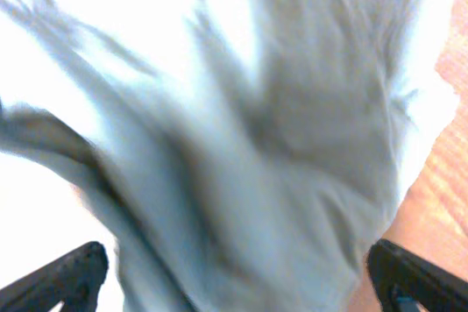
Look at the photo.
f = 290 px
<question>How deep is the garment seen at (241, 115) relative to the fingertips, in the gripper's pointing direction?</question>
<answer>0.153 meters</answer>
